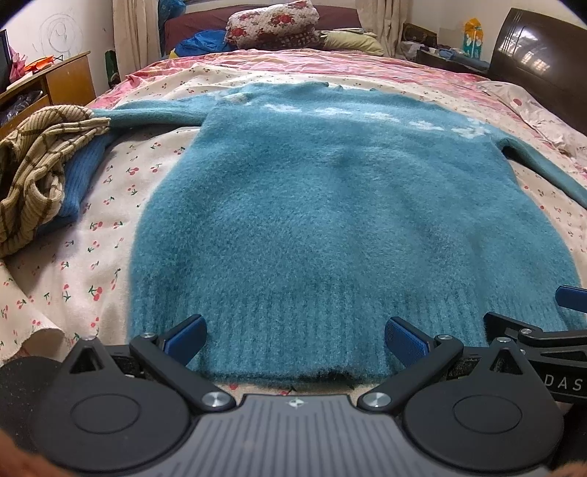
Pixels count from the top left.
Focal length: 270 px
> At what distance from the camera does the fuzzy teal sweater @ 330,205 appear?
Somewhere near 21.0 centimetres.
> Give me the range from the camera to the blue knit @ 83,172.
Roughly 23.1 centimetres.
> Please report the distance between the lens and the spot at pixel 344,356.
Close to 13.5 centimetres.
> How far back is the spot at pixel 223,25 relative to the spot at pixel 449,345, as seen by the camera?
It's 136.9 centimetres deeper.
